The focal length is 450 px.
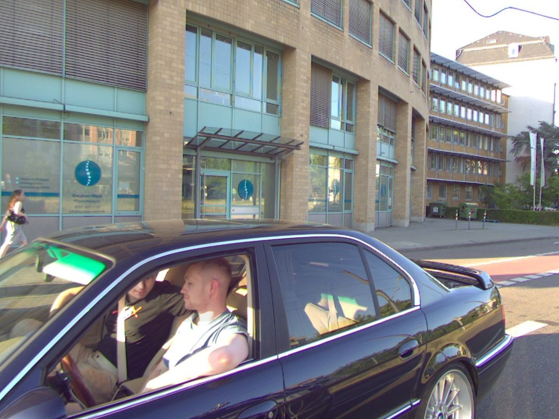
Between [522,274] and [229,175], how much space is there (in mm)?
9295

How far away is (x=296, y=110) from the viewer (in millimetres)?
16552

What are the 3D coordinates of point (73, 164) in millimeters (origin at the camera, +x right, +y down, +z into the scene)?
(-5579, -1181, 12168)

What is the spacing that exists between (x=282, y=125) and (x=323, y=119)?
9.73ft

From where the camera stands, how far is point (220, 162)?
1595 centimetres

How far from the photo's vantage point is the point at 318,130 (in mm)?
18748

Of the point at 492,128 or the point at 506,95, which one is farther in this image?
the point at 506,95

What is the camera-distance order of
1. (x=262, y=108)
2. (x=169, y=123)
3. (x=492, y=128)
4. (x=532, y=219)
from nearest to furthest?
(x=169, y=123)
(x=262, y=108)
(x=532, y=219)
(x=492, y=128)

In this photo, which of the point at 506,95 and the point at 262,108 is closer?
the point at 262,108

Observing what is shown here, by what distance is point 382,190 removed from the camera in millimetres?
24037

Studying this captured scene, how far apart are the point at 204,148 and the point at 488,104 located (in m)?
50.2

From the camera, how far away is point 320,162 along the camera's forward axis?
22754 millimetres

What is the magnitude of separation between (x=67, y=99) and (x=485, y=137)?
177ft

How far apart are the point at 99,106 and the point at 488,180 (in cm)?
4711

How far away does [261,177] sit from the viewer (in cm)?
1642

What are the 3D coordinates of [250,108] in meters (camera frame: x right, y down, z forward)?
(-1.18, -4.04, 18.63)

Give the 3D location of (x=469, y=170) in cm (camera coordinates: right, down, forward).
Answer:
(2247, -442, 5316)

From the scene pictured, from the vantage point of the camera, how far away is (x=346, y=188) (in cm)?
2065

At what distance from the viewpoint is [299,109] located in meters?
16.6

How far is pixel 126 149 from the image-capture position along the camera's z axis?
13044 mm

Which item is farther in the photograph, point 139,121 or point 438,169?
point 438,169

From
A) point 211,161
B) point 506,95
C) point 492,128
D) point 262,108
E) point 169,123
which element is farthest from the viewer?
point 506,95

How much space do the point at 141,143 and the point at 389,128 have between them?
15528mm
